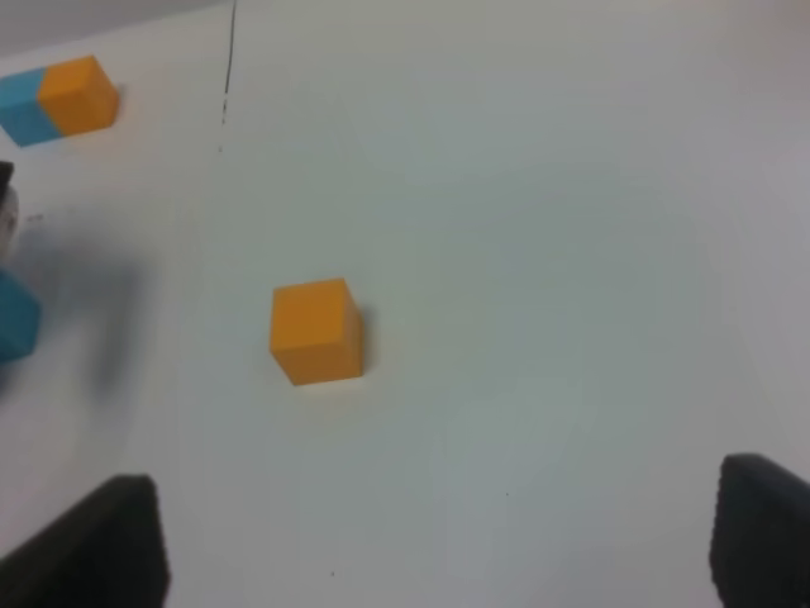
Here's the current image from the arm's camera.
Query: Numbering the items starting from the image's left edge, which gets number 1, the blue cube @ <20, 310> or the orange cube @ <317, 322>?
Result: the blue cube
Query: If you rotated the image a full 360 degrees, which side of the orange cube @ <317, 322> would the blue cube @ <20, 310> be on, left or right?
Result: left
